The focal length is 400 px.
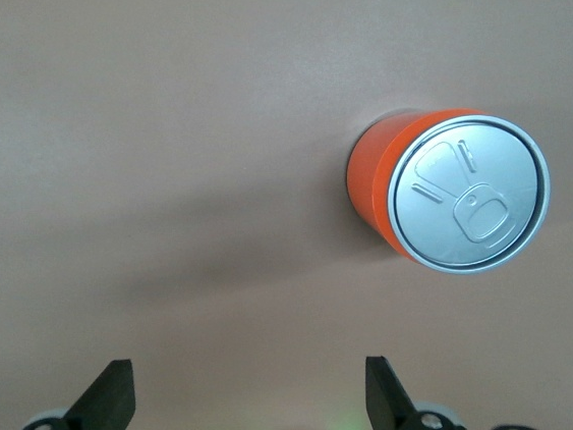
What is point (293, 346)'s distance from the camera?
2.187 ft

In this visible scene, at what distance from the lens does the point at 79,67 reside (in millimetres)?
567

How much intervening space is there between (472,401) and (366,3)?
2.213 ft

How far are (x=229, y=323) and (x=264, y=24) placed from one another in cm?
46.6

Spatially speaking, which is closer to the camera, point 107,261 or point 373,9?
point 373,9

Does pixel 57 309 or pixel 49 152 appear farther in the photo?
pixel 57 309

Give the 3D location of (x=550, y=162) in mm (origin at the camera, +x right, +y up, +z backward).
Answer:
(400, 79, -604)

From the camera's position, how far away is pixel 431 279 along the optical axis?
2.110 ft

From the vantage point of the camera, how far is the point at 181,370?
0.674 meters

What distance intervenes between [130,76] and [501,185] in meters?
0.507

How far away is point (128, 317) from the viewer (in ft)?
2.138

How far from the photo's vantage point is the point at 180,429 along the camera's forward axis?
700mm

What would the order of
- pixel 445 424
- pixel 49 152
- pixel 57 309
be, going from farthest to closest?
pixel 57 309
pixel 49 152
pixel 445 424

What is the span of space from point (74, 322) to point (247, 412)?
0.338 meters

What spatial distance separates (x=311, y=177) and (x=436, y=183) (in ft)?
0.765

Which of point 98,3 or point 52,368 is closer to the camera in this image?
point 98,3

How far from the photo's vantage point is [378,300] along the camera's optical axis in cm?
65.0

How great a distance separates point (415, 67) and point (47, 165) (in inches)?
22.55

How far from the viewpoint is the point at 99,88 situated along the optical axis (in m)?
0.573

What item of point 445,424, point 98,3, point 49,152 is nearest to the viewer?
point 445,424

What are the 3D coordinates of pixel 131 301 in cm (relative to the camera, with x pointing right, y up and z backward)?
(-25.8, -14.3, -64.6)

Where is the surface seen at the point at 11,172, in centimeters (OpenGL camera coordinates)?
(-42.8, 6.6, -59.7)

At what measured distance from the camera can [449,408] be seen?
2.277 feet
